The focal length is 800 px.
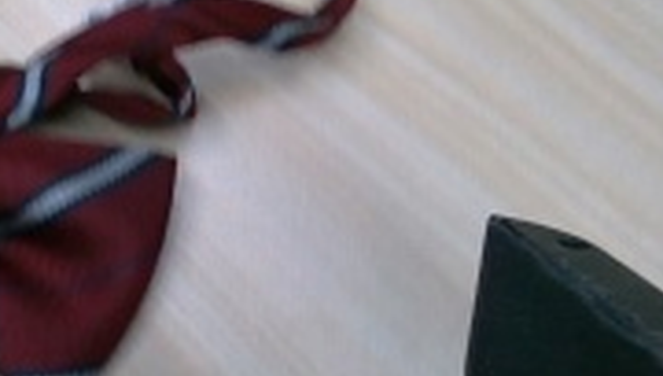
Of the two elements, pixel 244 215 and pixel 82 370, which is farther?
pixel 244 215

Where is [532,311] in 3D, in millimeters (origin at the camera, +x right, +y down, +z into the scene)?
(21, 13, 92)

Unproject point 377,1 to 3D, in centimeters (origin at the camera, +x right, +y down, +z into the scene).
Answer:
(1.0, -4.6, 20.8)

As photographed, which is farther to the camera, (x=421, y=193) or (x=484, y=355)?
(x=421, y=193)

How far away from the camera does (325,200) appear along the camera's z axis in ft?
0.589

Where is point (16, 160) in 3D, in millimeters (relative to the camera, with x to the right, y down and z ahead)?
(-62, -6, 150)

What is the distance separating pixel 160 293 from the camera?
0.529ft

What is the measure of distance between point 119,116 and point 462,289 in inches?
3.24

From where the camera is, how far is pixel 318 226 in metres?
0.176

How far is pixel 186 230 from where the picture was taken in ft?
0.553

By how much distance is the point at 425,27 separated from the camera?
207mm

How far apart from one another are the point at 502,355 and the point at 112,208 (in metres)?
0.084

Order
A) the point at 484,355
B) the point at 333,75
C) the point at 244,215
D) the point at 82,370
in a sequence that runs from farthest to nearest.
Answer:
the point at 333,75 → the point at 244,215 → the point at 82,370 → the point at 484,355

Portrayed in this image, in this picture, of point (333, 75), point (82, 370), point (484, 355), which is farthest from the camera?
point (333, 75)

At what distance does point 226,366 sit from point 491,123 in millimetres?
86

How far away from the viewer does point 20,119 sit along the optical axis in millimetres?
157

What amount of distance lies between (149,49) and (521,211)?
0.293 feet

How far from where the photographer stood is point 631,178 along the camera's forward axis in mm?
201

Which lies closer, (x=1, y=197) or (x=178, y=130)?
(x=1, y=197)

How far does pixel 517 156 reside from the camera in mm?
196

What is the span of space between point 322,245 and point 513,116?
0.193ft

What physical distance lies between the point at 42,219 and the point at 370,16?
3.87 inches

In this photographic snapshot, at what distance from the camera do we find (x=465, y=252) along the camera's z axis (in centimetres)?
18.2
